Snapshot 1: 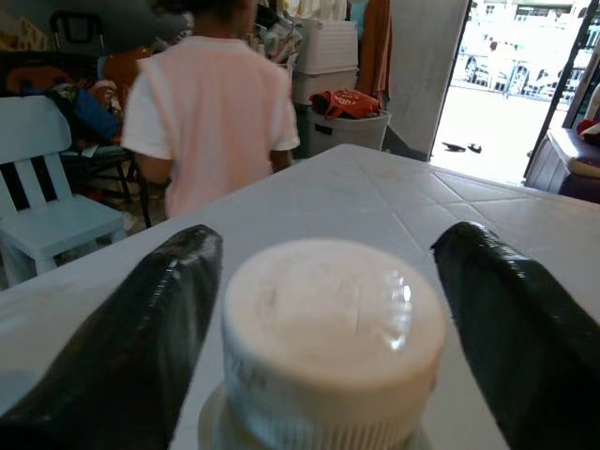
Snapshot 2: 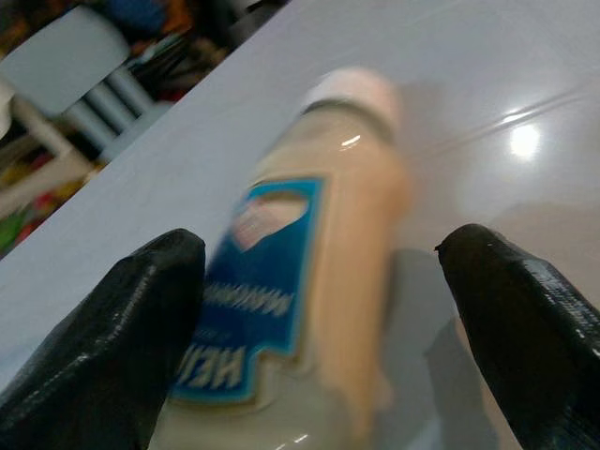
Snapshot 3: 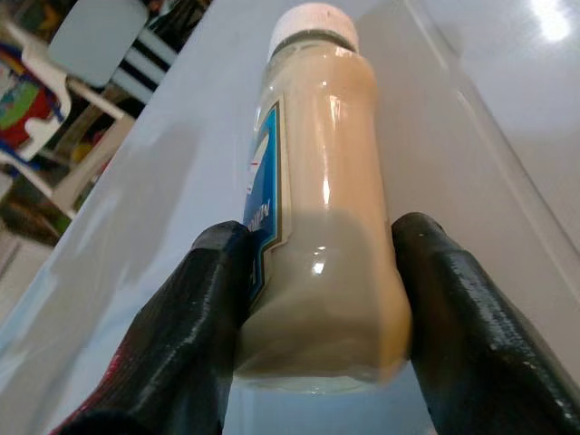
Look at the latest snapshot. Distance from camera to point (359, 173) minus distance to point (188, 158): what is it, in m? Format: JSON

{"answer_m": -0.146}

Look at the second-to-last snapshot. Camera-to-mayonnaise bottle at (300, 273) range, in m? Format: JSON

{"answer_m": 0.083}

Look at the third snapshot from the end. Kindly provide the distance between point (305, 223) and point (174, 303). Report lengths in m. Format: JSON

{"answer_m": 0.332}

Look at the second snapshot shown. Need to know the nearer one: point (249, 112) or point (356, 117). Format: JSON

{"answer": "point (356, 117)"}

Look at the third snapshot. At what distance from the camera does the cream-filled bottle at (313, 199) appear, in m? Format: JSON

{"answer_m": 0.083}

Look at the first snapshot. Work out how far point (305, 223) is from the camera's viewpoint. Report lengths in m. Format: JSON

{"answer_m": 0.399}

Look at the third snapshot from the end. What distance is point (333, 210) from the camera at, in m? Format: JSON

{"answer_m": 0.429}

